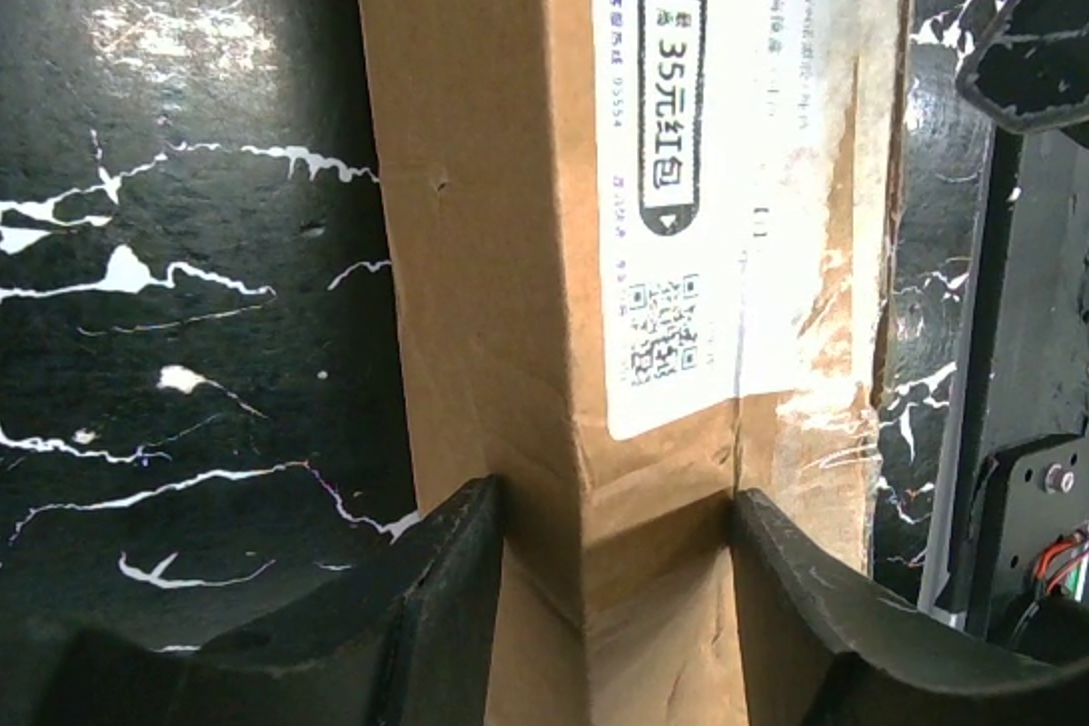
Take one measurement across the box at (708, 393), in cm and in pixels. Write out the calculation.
Actual size ≈ 9.3 cm
Opposite edges: (406, 393), (872, 393)
Size in the image = 872 - 406 = 466 px
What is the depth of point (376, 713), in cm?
7.0
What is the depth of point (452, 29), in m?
0.114
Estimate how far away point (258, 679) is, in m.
0.048
